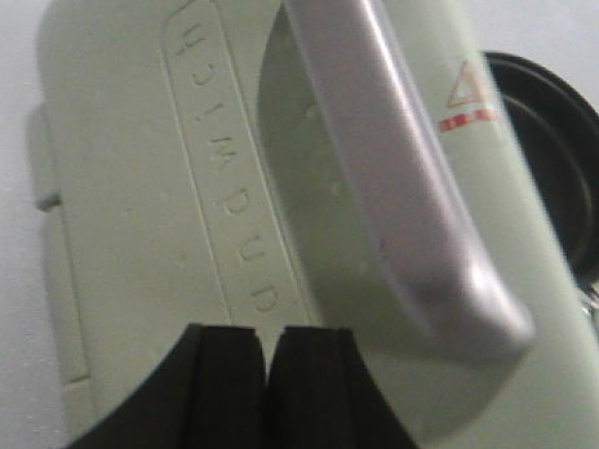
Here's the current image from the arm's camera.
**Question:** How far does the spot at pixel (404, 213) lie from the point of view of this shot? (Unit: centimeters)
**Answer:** About 13.0 cm from the camera.

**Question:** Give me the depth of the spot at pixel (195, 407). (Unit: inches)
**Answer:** 3.5 in or so.

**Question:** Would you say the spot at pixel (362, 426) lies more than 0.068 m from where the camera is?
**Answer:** yep

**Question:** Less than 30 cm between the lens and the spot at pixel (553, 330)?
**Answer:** yep

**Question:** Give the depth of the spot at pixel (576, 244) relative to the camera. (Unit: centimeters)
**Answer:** Close to 42.2 cm.

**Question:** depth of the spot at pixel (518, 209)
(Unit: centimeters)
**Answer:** That's 15.4 cm.

